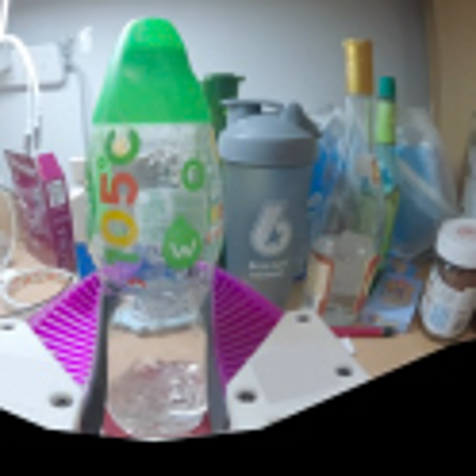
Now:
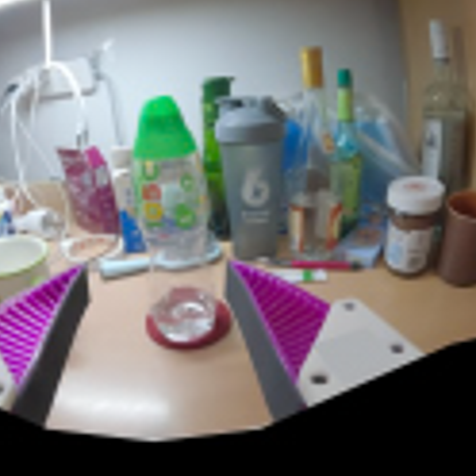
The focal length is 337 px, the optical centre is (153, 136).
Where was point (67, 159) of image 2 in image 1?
[18, 166]
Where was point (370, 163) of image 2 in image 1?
[407, 199]
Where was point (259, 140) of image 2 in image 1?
[282, 162]
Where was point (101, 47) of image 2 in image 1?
[77, 35]
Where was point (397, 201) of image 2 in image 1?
[449, 251]
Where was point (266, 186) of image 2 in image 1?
[288, 227]
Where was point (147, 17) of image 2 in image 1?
[135, 1]
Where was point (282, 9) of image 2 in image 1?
[297, 7]
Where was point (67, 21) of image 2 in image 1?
[40, 0]
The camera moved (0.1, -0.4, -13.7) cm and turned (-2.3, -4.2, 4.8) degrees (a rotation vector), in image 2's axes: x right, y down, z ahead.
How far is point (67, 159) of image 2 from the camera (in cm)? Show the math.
In image 1: (18, 166)
Lens distortion: too large to triangulate
Estimated depth ≈ 56.7 cm
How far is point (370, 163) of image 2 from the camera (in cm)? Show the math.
In image 1: (407, 199)
Lens distortion: too large to triangulate
Estimated depth ≈ 42.1 cm
